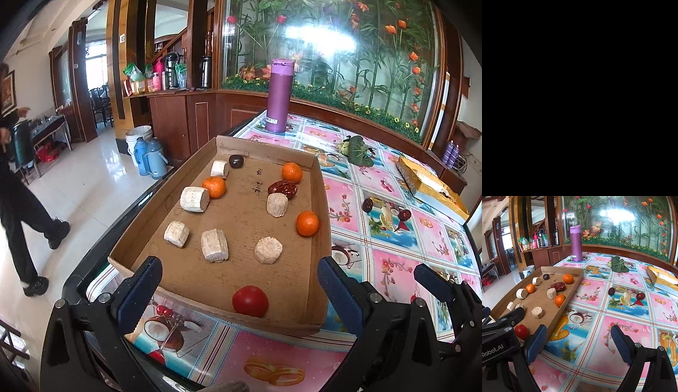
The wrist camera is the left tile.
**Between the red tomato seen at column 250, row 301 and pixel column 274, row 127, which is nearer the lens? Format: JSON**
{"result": "red tomato seen at column 250, row 301"}

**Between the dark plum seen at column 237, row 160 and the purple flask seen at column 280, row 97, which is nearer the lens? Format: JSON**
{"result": "dark plum"}

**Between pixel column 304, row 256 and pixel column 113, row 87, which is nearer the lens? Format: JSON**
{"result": "pixel column 304, row 256"}

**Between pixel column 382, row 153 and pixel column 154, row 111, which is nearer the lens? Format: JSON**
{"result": "pixel column 382, row 153"}

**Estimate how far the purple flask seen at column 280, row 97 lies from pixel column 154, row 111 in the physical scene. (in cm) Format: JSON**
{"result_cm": 140.2}

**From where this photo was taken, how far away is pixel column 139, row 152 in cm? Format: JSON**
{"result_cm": 143.0}

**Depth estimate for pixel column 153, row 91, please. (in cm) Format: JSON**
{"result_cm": 133.1}

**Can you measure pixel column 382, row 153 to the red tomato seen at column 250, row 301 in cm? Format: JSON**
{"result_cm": 62.7}

